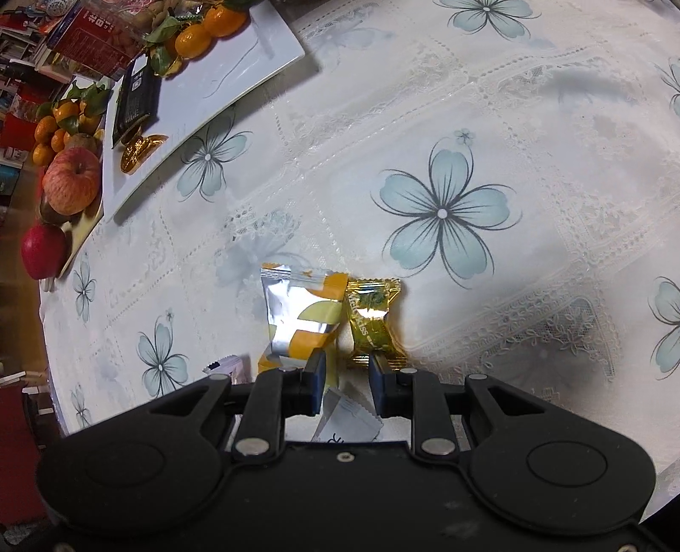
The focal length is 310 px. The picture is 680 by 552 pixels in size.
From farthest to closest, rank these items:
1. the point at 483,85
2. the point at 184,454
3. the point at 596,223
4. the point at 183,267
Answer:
1. the point at 183,267
2. the point at 483,85
3. the point at 596,223
4. the point at 184,454

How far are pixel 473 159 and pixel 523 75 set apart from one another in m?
0.076

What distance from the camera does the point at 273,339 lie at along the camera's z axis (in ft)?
0.567

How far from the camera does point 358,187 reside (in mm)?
182

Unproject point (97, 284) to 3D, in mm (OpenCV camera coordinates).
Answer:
(-280, 7, 274)

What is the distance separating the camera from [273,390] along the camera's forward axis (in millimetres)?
81

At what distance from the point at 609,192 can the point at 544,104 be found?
0.218 feet

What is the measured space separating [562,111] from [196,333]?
0.295 metres

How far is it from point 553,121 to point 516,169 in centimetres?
4.5

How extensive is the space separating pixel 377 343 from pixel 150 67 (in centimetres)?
36.5

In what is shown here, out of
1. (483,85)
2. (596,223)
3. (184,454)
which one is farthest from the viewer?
(483,85)

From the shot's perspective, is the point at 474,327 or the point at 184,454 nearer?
the point at 184,454

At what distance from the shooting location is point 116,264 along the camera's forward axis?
25.9 centimetres

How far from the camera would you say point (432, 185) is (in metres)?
0.169

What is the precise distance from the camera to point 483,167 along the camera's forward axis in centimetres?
15.9

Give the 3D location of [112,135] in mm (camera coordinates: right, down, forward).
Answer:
(-255, -155, 248)

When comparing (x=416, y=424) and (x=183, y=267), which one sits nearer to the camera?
(x=416, y=424)

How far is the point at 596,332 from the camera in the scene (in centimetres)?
13.3

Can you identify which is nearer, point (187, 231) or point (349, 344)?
point (349, 344)

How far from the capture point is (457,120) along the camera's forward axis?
16.4cm

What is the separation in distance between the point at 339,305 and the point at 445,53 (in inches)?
7.09

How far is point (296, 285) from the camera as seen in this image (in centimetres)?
17.7

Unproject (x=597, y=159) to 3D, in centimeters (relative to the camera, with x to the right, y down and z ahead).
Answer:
(14.8, -7.0, 13.4)
